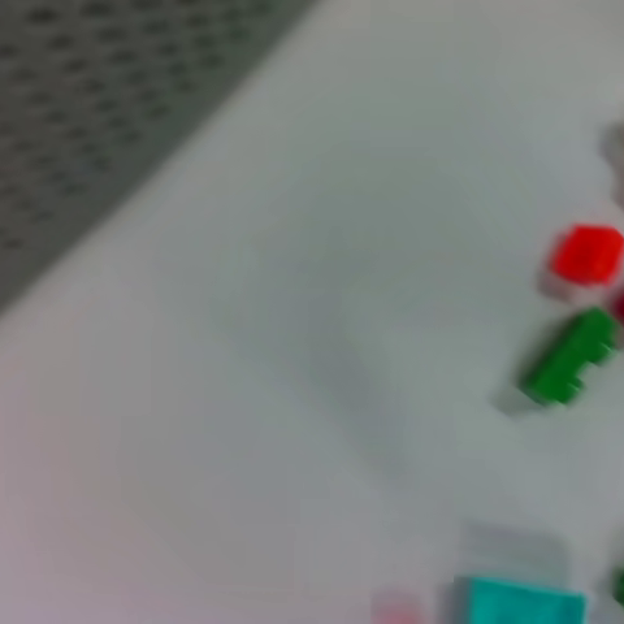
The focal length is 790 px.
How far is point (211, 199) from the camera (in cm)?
25.2
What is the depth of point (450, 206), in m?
0.254
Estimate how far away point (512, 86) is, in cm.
26.0
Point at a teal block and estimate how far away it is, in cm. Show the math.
Location: (520, 601)
Opposite edges: (466, 600), (585, 600)
Size in the image = 585 - 466 = 119 px
Actual size ≈ 3.5 cm
Distance from the camera = focal length * actual size / size in the image = 790 * 3.5 / 119 = 23.2 cm
